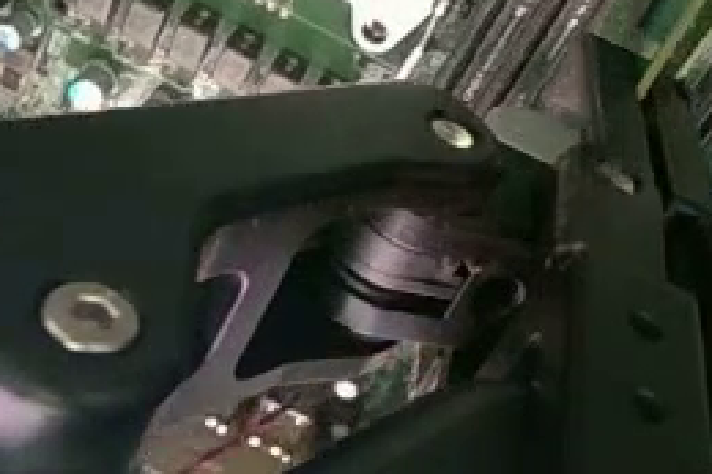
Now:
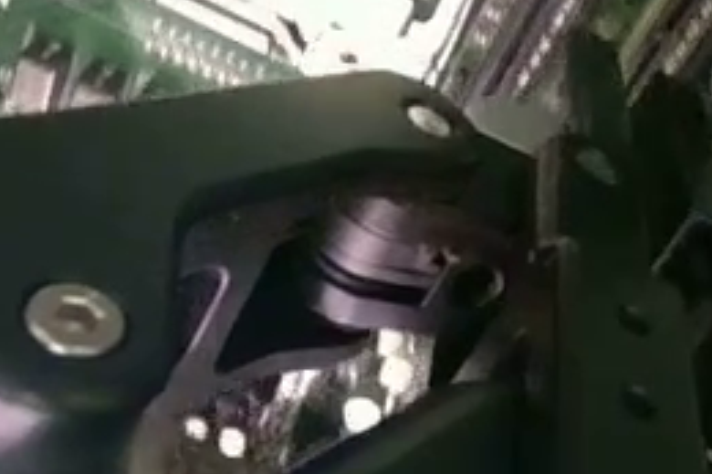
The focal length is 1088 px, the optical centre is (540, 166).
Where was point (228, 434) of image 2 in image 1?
hidden
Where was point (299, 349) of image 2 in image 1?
on the gripper
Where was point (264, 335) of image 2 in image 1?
on the gripper
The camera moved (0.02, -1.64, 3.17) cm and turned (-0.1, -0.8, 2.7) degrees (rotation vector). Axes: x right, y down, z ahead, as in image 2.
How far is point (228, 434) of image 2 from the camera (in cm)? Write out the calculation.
In image 1: hidden, so can't triangulate
Depth ≈ 23.2 cm
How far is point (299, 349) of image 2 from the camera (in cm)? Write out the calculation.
In image 1: it moves with the camera, so can't triangulate
Depth ≈ 10.2 cm
